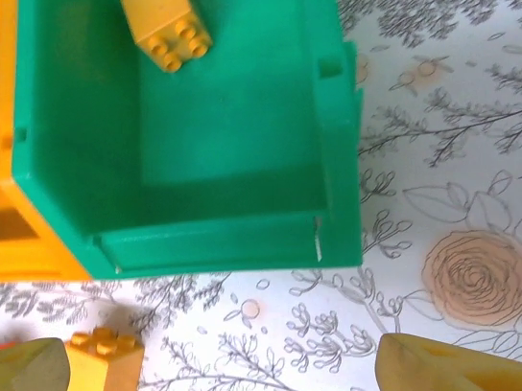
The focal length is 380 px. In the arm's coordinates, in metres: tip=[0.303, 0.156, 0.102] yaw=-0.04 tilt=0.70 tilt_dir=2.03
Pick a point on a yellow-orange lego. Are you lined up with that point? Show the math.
Yellow-orange lego: pixel (169, 31)
Spot straight below the gripper: (292, 314)
Offset right in the image ≈ -0.045 m
Offset up in the image ≈ 0.136 m
Image right, in the arm's axes = (cos(yaw), sin(yaw)) = (cos(-0.04), sin(-0.04)) = (0.999, -0.040)
Image up, in the arm's axes = (-sin(yaw), cos(yaw)) = (0.040, 0.999)
Move = offset right × image right + offset up × image up = -0.045 × (0.999, -0.040) + 0.136 × (0.040, 0.999) = (-0.040, 0.138) m
Goal = tip + move = (0.303, 0.156) + (-0.040, 0.138) = (0.263, 0.294) m
Distance to move = √((-0.040)² + 0.138²) = 0.144 m
Lined up (within 0.02 m)? 0.144 ≥ 0.02, so no
